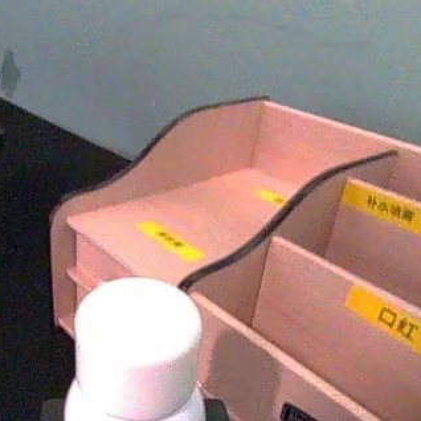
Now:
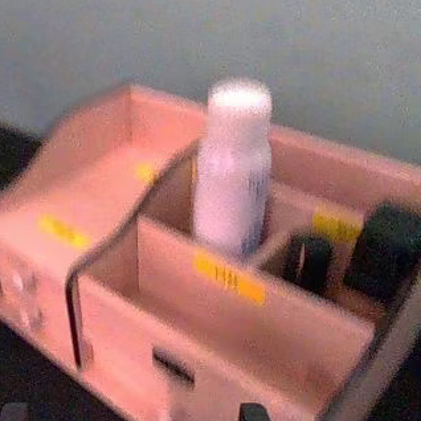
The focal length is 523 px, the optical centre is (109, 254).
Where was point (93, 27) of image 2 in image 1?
[221, 43]
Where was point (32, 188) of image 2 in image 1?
[134, 191]
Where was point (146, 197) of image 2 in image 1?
[287, 210]
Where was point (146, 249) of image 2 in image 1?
[274, 275]
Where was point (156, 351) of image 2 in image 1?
[290, 404]
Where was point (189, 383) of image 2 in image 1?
out of view
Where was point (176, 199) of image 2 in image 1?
[319, 223]
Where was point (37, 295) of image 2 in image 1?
hidden
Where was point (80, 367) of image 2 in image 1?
hidden
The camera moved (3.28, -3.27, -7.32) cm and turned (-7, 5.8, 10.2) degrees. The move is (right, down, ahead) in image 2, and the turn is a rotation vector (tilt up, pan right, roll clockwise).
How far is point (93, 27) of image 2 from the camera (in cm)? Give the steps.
Same point in image 1: (221, 43)
Lens distortion: small
Without the rotation = (221, 43) rotated by (7, -5.8, -10.2) degrees = (125, -45)
Shift in y = -45 - 27 = -72 px
Pixels from centre = -45 - 254 = -299 px
Depth = (focal length * move down - pixels from centre * move ahead) / shift = (523 * (-3.27) - (-299) * (-7.32)) / (-72) = (-1710.21 - 2188.68) / (-72) = -3898.89 / (-72) = 54.2 cm
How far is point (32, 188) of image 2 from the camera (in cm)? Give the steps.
Same point in image 1: (134, 191)
Lens distortion: small
Without the rotation = (134, 191) rotated by (7, -5.8, -10.2) degrees = (64, 126)
Shift in y = 126 - 188 = -62 px
Pixels from centre = 126 - 254 = -128 px
Depth = (focal length * move down - pixels from centre * move ahead) / shift = (523 * (-3.27) - (-128) * (-7.32)) / (-62) = (-1710.21 - 936.96) / (-62) = -2647.17 / (-62) = 42.7 cm
